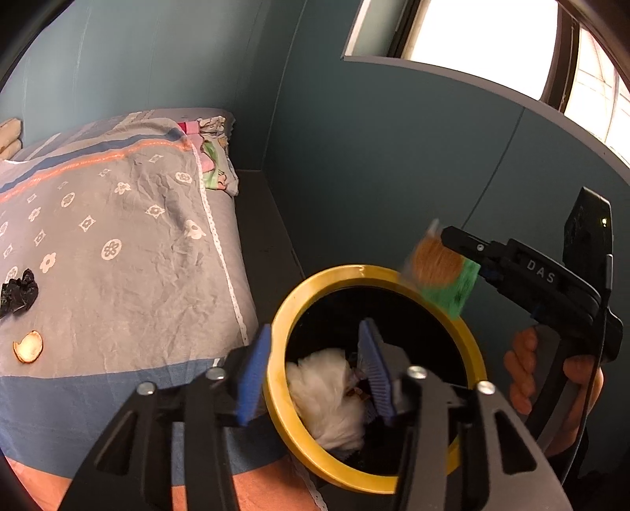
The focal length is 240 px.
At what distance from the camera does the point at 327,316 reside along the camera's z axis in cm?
30.1

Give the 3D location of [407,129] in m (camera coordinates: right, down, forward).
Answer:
(0.204, -0.307, 0.447)

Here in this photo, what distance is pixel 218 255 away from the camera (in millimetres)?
355

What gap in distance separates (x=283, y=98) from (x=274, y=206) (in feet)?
2.26

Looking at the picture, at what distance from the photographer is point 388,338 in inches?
13.81

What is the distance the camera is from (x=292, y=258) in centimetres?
109.7

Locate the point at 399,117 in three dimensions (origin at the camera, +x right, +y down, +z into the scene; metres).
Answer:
(0.194, -0.349, 0.461)

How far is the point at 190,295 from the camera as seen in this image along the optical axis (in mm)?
283

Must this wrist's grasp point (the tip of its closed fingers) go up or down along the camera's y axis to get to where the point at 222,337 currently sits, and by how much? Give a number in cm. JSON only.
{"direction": "down", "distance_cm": 4.8}

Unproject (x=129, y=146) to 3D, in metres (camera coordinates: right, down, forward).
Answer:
(-0.560, -0.366, 0.500)

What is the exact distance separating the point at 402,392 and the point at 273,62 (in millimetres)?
1710

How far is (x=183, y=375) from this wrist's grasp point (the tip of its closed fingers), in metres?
0.18

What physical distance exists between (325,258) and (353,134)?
1.424 feet

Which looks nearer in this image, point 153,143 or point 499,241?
point 499,241

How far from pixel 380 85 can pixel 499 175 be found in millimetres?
412

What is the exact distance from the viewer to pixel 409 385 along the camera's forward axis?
0.07 metres

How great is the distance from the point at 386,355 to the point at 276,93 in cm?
169.5

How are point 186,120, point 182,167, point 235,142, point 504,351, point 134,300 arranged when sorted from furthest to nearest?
point 235,142, point 186,120, point 182,167, point 504,351, point 134,300

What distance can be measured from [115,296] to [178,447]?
0.713 ft

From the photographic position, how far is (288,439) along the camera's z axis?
0.15 meters

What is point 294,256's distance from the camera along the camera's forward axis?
3.619ft

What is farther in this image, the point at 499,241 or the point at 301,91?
the point at 301,91

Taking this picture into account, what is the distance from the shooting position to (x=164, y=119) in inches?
23.41

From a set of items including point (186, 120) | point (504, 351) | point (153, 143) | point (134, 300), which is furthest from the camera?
point (186, 120)

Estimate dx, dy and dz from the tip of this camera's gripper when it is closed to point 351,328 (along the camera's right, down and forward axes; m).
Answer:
(0.051, 0.052, 0.205)

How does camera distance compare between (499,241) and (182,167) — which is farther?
(182,167)

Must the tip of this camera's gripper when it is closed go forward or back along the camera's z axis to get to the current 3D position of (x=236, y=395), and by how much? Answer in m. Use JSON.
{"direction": "back", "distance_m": 0.061}
